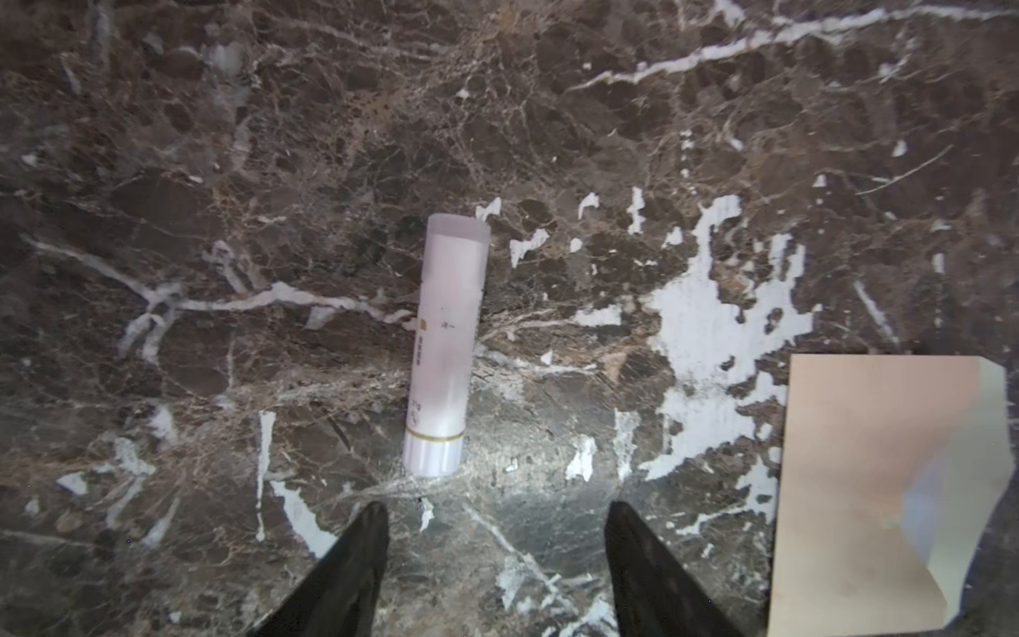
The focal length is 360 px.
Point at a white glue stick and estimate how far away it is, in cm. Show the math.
Position in the image: (446, 343)
Opposite edges: (426, 477), (461, 216)
Span in pixels = sqrt((461 - 426)^2 + (477 - 216)^2) = 263 px
Actual span: about 9.6 cm
Distance = focal length * actual span / span in pixels = 360 * 9.6 / 263 = 13.1 cm
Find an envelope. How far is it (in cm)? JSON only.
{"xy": [861, 485], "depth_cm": 21.3}
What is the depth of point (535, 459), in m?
0.175
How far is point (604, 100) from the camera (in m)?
0.161
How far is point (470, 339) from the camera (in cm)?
14.1
